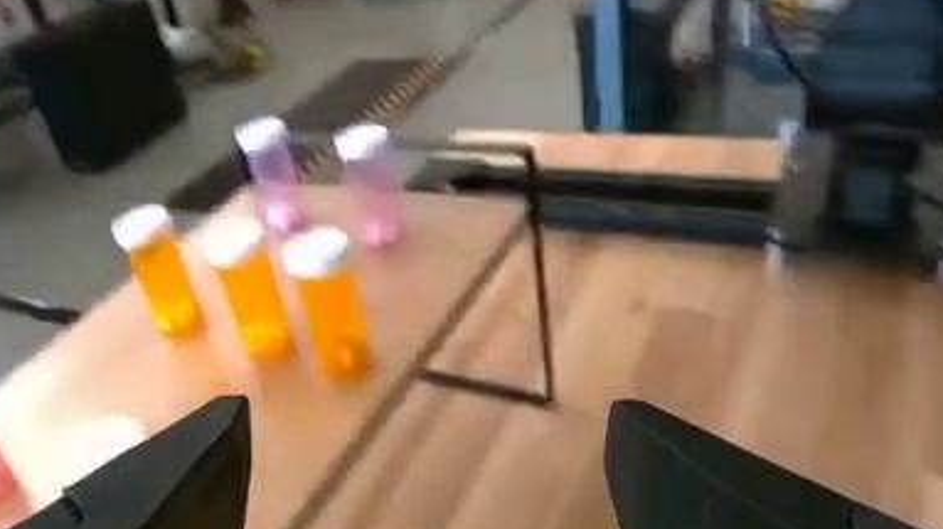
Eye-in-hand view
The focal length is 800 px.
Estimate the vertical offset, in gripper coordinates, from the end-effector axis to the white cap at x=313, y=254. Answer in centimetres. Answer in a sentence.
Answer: For the arm to point straight at the white cap at x=313, y=254, its up/down shift in the gripper's own frame is 3.6 cm down.
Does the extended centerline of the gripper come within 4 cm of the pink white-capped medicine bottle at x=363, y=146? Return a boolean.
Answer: true
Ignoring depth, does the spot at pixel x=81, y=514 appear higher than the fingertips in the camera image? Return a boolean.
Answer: False.
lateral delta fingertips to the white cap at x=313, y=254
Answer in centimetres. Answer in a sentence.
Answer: In the left-right direction, the white cap at x=313, y=254 is displaced from the claw by 3.4 cm left.
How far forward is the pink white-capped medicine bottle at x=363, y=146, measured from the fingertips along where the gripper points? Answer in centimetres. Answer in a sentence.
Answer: Along the tool axis, the pink white-capped medicine bottle at x=363, y=146 sits beyond the tool tip by 30.8 cm.
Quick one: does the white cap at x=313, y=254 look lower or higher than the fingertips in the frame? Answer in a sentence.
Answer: In the frame, the white cap at x=313, y=254 appears higher than the fingertips.
